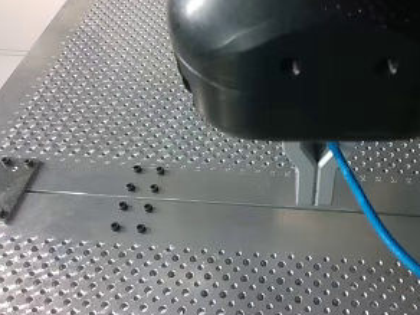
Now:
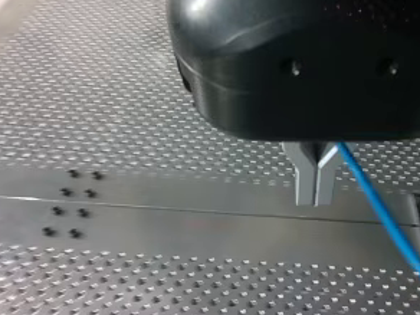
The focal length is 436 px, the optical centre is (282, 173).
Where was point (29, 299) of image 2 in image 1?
[101, 294]
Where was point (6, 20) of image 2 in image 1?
[66, 19]
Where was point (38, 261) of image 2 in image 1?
[108, 256]
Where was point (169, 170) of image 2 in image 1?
[228, 165]
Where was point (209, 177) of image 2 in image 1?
[267, 171]
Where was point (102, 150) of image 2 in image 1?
[164, 145]
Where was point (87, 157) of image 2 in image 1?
[150, 153]
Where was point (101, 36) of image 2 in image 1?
[156, 32]
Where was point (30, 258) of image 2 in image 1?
[101, 253]
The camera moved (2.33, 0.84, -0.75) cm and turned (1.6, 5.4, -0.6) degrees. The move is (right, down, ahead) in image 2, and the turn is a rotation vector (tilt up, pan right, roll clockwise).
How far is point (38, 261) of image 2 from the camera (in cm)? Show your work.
In image 1: (108, 256)
Lens distortion: small
With the camera's turn undone = (108, 256) rotated by (-1.6, -5.4, 0.6) degrees = (56, 271)
Disparity in x = 56 − 38 = 18 px
Pixels from centre = 56 − 282 = -226 px
Depth = (focal length × move right − pixels from centre × move ahead) / disparity = (436 × 2.33 − (-226) × (-0.75)) / 18 = (1015.88 − 169.5) / 18 = 846.38 / 18 = 47.0 cm
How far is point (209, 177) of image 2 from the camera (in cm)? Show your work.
In image 1: (267, 171)
Lens distortion: small
With the camera's turn undone = (267, 171) rotated by (-1.6, -5.4, 0.6) degrees = (226, 183)
Disparity in x = 226 − 209 = 17 px
Pixels from centre = 226 − 282 = -56 px
Depth = (focal length × move right − pixels from centre × move ahead) / disparity = (436 × 2.33 − (-56) × (-0.75)) / 17 = (1015.88 − 42) / 17 = 973.88 / 17 = 57.3 cm
